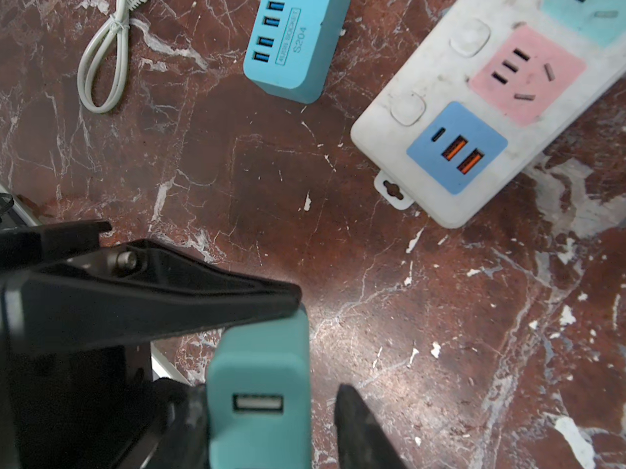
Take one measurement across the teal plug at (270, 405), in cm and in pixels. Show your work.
True size ≈ 2.5 cm
Edges: (207, 407), (310, 404)
Size in pixels = sqrt((310 - 207)^2 + (407 - 404)^2) = 103 px
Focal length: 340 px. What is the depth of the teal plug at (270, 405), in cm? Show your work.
Distance = focal length * true size / size in pixels = 340 * 2.5 / 103 = 8.3 cm
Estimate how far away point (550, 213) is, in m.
0.180
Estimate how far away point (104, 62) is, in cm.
34.4
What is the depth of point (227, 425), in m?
0.082
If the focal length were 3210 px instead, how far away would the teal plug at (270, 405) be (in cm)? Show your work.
Distance = focal length * true size / size in pixels = 3210 * 2.5 / 103 = 77.9 cm
